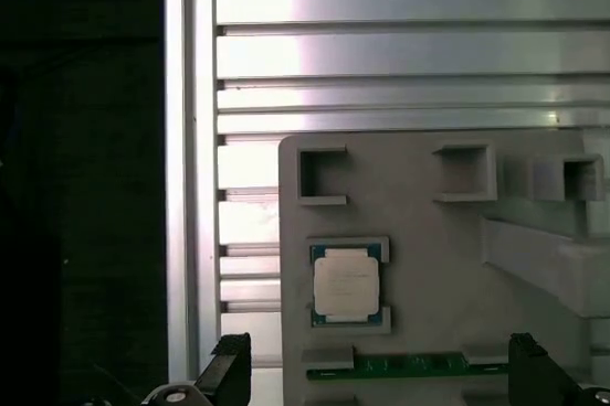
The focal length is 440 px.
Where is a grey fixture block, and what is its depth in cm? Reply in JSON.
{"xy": [566, 175], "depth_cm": 29.9}
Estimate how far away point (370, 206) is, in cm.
31.0
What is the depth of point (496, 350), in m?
0.296
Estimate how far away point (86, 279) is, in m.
1.131
